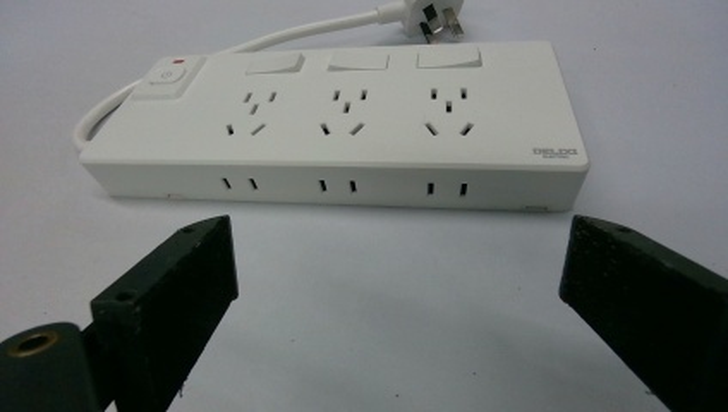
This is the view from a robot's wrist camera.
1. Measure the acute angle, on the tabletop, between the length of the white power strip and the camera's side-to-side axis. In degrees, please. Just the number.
7
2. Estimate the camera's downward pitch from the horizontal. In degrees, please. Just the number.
52
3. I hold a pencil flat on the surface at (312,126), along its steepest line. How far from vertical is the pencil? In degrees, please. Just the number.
89
